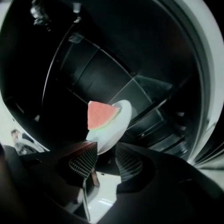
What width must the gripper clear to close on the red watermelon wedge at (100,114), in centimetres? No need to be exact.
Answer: about 6 centimetres
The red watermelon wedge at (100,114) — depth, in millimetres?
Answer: about 149 millimetres
